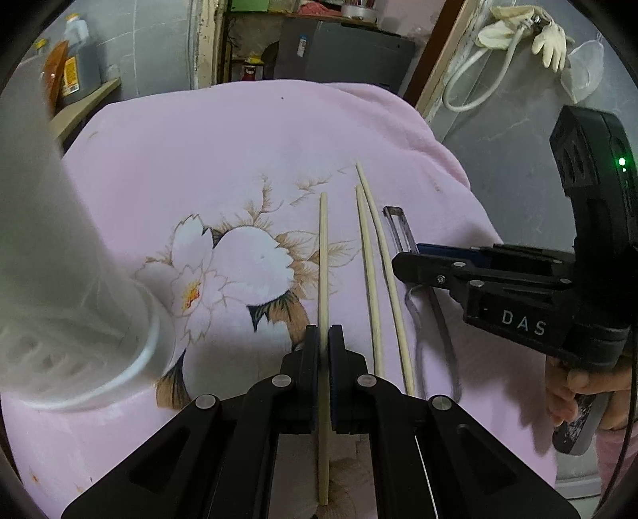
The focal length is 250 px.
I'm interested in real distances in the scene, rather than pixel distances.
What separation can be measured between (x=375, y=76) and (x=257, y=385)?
1211 millimetres

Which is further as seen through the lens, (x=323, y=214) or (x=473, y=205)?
(x=473, y=205)

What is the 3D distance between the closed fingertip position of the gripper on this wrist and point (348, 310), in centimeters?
2.1

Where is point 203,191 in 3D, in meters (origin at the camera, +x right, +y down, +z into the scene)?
(-0.081, -0.054, 0.151)

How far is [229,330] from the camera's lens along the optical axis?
112 mm

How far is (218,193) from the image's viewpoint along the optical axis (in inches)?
6.02

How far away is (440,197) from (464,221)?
3.3 cm

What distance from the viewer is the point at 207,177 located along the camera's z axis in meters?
0.158

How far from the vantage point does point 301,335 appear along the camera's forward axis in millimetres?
122

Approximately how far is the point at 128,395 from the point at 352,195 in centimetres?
19.8

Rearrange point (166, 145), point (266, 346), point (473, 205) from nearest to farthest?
point (266, 346), point (166, 145), point (473, 205)

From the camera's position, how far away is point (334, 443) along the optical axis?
9.6cm

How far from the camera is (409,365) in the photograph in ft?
0.410

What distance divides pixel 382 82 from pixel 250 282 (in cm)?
118.8

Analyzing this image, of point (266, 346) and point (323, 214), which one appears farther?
point (323, 214)

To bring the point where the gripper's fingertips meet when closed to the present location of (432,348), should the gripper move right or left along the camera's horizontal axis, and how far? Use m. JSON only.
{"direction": "right", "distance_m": 0.069}

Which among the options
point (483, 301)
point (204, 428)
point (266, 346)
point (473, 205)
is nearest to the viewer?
point (204, 428)

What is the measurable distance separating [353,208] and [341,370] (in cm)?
12.5

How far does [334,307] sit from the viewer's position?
13.6 centimetres

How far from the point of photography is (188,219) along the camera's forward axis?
13.8cm

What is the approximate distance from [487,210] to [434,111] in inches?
15.37

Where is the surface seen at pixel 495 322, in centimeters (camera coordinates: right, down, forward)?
(7.4, 2.2, 8.2)

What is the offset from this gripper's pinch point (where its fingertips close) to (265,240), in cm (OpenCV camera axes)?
(-3.2, -5.2, 1.3)

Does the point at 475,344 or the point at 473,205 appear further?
the point at 473,205

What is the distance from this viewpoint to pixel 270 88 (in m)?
0.246

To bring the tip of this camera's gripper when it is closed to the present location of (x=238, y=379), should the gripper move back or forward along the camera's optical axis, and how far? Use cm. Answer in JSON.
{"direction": "back", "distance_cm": 2.9}

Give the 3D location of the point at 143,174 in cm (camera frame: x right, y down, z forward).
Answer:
(-14.1, -7.6, 14.7)
